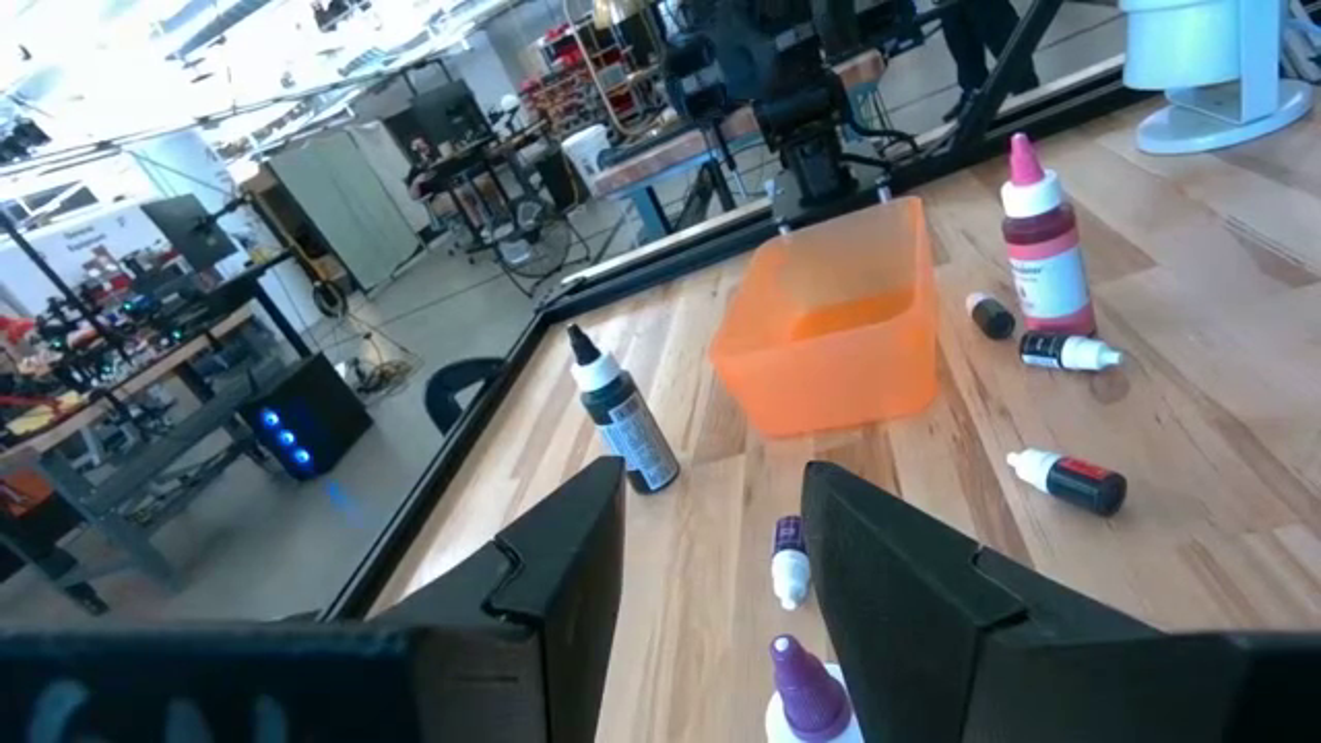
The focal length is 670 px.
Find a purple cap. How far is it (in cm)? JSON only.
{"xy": [818, 711], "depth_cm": 14.3}
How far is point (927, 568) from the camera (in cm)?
7.0
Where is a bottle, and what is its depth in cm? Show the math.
Pixel: (611, 399)
Edge pixels: (592, 420), (639, 393)
Size in pixels = sqrt((639 - 592)^2 + (420 - 393)^2) = 54 px
True size: about 3.3 cm
Distance = focal length * true size / size in pixels = 670 * 3.3 / 54 = 40.9 cm
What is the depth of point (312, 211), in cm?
471.0
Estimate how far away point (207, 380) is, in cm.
353.8
